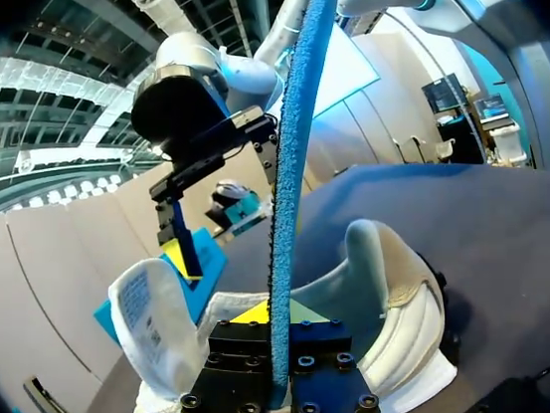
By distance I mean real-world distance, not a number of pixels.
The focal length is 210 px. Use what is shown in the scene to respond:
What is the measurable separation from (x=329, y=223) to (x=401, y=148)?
72.85 inches

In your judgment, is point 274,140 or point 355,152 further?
point 355,152

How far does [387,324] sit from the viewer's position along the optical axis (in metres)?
0.063

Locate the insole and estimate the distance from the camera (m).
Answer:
[289, 175], 0.057 m

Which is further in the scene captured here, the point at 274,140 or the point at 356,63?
the point at 356,63

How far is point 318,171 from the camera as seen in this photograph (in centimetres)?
216.7

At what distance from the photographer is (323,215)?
0.555 meters

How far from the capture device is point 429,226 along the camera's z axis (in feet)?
0.767

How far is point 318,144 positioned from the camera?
2.079 meters

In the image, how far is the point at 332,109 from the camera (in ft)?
6.368

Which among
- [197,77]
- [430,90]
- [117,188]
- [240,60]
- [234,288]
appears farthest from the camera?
[117,188]

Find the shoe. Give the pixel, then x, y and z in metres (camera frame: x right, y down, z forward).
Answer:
(398, 306), at (0.047, 0.038, 0.064)

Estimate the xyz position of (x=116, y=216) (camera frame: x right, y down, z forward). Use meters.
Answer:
(-1.790, 0.079, 1.890)

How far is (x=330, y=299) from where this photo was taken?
124 mm

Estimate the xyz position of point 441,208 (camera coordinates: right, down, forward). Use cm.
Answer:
(25.1, -0.2, 24.7)

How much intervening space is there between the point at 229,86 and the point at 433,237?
1.158ft

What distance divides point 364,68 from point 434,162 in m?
1.107

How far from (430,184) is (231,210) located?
5.752 feet

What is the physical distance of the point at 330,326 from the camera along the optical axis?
7.7 cm
